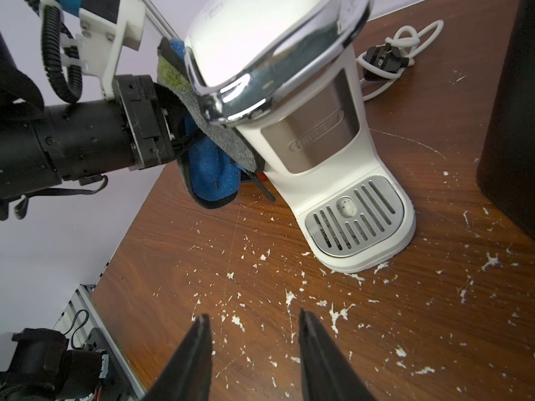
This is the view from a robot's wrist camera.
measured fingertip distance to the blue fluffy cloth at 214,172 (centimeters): 18
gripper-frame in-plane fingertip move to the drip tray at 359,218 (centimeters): 12 right, 5 down
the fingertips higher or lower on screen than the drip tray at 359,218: lower
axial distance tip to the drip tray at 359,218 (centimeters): 16
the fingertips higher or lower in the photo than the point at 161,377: higher
